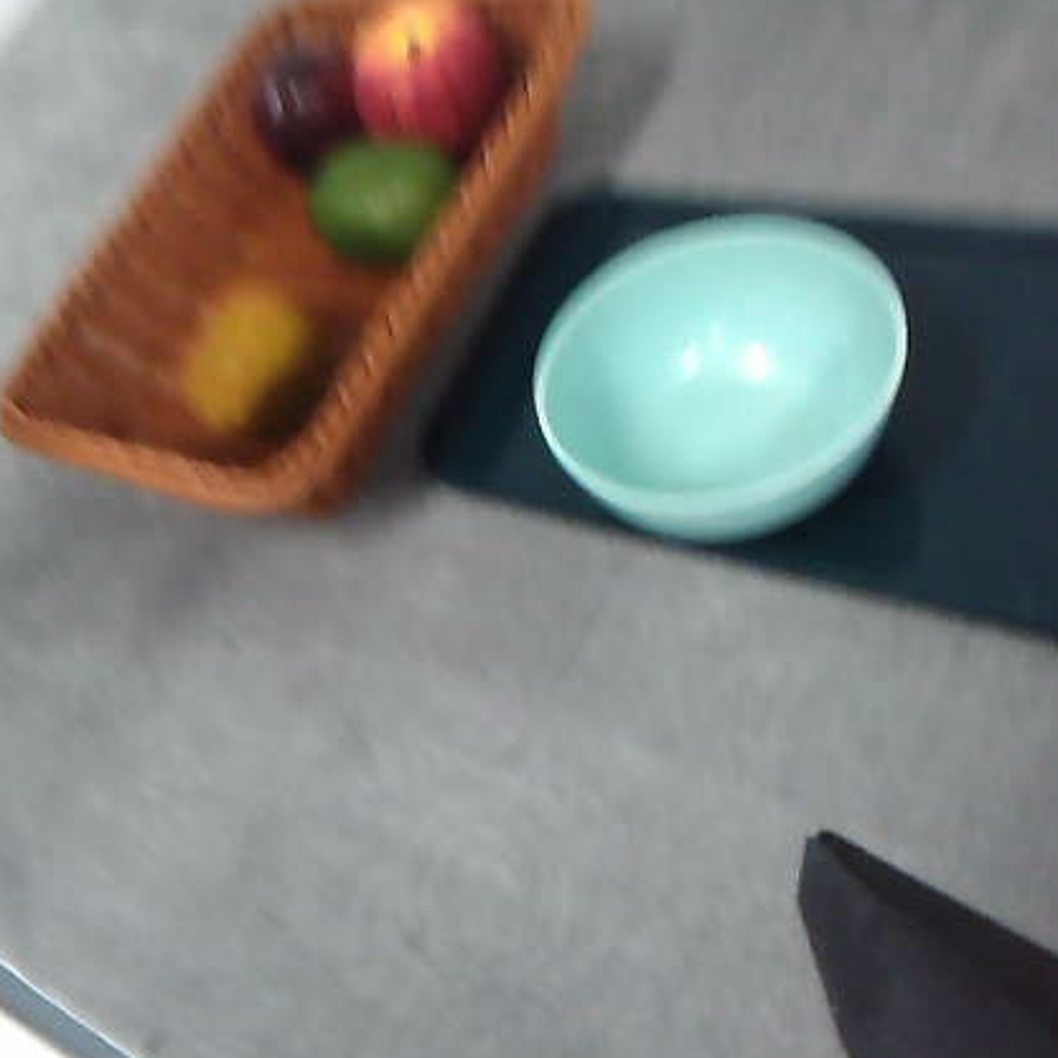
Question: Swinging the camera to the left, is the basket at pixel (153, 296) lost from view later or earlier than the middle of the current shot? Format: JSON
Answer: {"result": "later"}

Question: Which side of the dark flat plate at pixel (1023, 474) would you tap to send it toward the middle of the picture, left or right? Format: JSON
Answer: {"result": "right"}

